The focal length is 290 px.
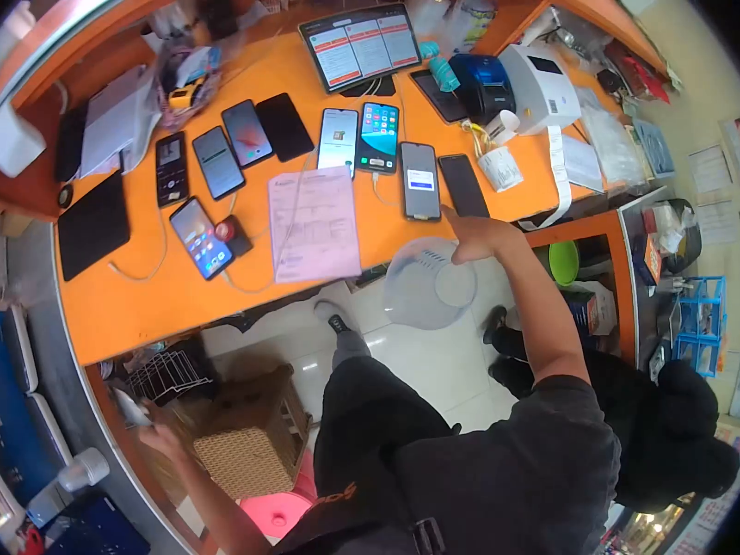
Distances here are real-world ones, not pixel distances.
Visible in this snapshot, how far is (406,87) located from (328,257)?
1.476 feet

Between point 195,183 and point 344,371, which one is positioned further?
point 344,371

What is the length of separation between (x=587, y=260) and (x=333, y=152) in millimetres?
1400

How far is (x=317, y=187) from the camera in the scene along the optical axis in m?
0.510

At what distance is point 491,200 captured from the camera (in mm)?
585

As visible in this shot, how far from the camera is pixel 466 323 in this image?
147.6cm

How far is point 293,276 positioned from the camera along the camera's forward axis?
50.7 centimetres

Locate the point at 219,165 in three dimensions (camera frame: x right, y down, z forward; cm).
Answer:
(-29.8, -22.7, 48.1)

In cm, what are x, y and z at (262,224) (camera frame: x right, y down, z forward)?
(-19.8, -9.8, 49.5)

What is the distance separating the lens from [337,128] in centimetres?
51.9

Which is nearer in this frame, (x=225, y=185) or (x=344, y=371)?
(x=225, y=185)

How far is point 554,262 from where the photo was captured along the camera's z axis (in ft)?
3.776

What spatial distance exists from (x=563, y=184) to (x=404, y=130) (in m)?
0.470

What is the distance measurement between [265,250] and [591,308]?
1.373 metres

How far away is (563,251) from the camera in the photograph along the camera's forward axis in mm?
1165

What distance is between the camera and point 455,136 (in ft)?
1.880

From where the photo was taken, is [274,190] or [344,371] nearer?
[274,190]

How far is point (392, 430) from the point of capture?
49.5 centimetres

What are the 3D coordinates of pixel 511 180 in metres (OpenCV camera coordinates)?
(0.307, -0.210, 0.536)

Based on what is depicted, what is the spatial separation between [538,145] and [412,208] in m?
0.482

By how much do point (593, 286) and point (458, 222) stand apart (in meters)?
1.138
